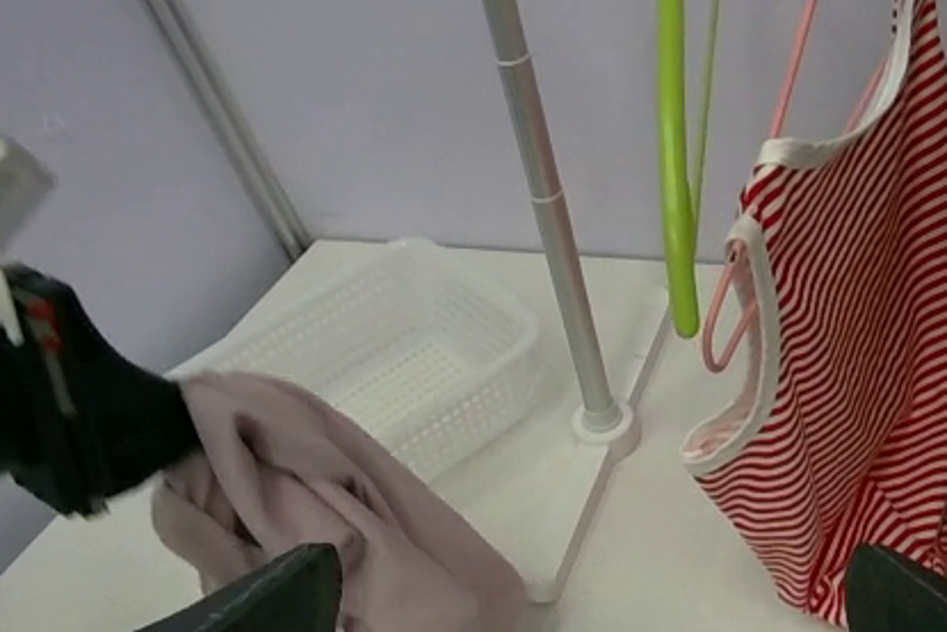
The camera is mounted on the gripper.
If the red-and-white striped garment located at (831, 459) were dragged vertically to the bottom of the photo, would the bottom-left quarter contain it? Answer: no
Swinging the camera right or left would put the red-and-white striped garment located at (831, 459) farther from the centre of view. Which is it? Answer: left
